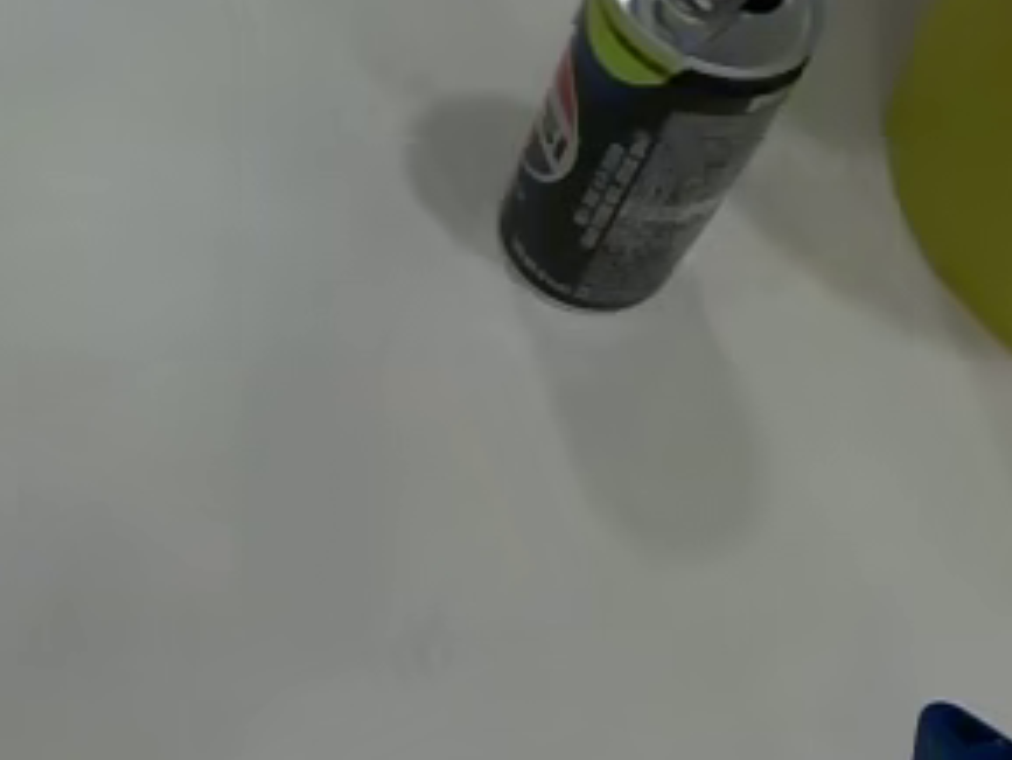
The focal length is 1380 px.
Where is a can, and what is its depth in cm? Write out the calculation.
Location: (656, 103)
Edges: (558, 68), (754, 152)
Apparent span = sqrt((754 - 558)^2 + (152 - 68)^2) = 213 px
Actual span ≈ 5.0 cm
Depth = focal length * actual span / apparent span = 1380 * 5.0 / 213 = 32.4 cm
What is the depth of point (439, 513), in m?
0.339
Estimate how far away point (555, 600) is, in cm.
33.5
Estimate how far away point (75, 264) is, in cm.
35.1
